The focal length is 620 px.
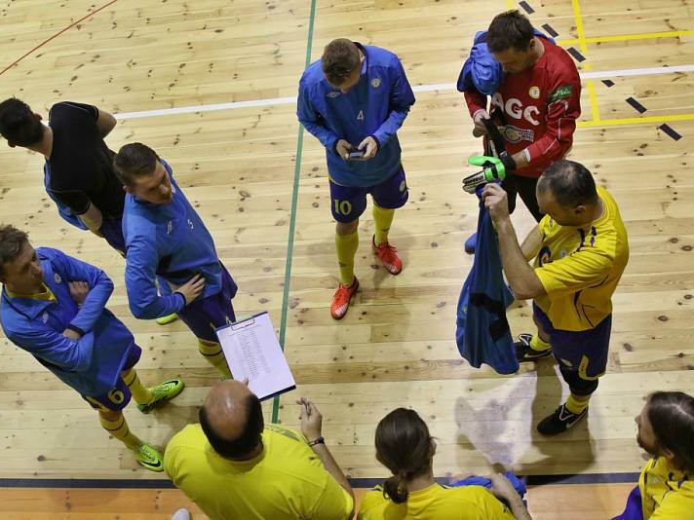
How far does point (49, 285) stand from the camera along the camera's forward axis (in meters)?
2.97

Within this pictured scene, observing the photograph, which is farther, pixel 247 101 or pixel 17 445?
pixel 247 101

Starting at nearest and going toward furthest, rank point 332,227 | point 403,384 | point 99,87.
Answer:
point 403,384 < point 332,227 < point 99,87

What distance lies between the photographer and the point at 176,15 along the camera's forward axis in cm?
642

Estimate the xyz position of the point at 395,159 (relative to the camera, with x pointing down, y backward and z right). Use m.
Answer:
(-0.59, -3.67, 0.28)

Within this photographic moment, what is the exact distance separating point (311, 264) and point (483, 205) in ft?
6.39

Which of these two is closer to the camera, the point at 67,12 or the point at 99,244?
the point at 99,244

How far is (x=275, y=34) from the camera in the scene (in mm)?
6023

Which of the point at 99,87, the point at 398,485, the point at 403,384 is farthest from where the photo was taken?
the point at 99,87

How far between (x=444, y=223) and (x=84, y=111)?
2.54m

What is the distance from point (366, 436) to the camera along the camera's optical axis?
3.76 metres

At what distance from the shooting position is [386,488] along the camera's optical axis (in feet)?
6.99

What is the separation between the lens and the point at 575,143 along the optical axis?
4.85 m

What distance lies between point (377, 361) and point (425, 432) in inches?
74.9

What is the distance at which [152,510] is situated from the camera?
3657mm

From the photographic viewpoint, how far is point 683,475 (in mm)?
2238

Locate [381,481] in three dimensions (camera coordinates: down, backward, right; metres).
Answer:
(1.27, -3.56, 0.20)

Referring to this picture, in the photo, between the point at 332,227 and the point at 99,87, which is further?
the point at 99,87

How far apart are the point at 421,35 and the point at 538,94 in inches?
112

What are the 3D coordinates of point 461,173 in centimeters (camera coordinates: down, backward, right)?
(-67, -485, 89)

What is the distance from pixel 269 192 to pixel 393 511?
10.7 ft

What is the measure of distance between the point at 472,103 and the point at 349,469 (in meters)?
2.23

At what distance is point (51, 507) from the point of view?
3.75 metres
